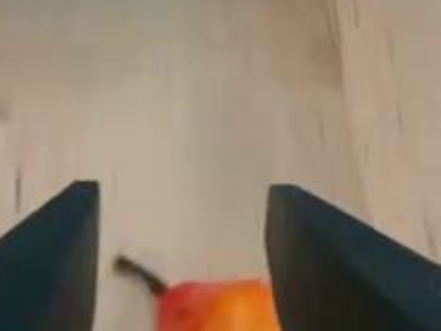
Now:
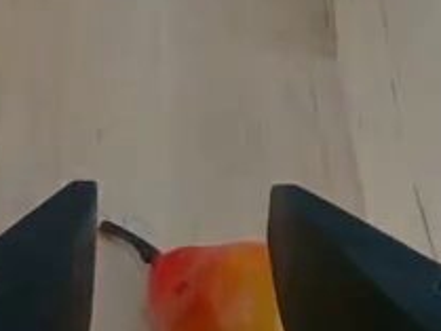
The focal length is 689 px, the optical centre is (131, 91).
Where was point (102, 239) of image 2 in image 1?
[114, 270]
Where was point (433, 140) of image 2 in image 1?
[439, 162]
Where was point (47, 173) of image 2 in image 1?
hidden
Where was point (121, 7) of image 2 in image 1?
[134, 51]
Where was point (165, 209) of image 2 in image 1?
[179, 243]
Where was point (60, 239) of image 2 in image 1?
on the gripper
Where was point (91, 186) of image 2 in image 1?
on the gripper
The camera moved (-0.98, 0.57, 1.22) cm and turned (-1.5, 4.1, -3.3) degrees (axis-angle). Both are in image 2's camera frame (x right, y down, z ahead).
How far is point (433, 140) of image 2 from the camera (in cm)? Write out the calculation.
Same point in image 1: (439, 162)
Lens distortion: small
Without the rotation = (439, 162) rotated by (1.5, -4.1, 3.3) degrees = (377, 158)
Disparity in x = 377 - 433 = -56 px
Pixels from centre = 377 - 131 = 246 px
Depth = (focal length * move right - pixels from centre * move ahead) / disparity = (689 * (-0.98) - 246 * 1.22) / (-56) = (-675.22 - 300.12) / (-56) = -975.34 / (-56) = 17.4 cm
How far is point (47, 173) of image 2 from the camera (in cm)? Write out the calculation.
Same point in image 1: hidden, so can't triangulate
Estimated depth ~ 15.3 cm
